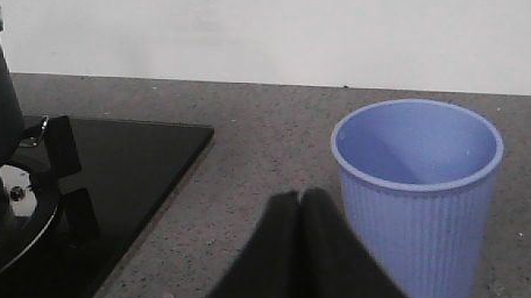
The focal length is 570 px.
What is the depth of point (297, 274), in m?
0.091
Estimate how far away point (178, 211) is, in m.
0.416
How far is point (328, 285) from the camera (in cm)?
7.9
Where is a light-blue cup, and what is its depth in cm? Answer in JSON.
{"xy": [418, 161], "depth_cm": 32.0}
